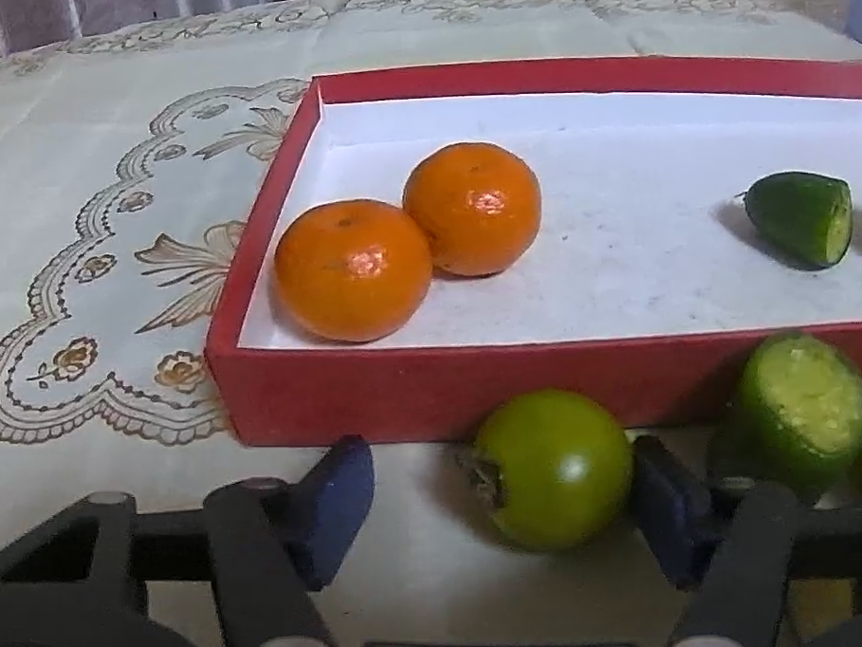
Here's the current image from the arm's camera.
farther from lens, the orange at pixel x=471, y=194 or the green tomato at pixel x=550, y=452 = The orange
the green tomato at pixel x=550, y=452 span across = 3.2 cm
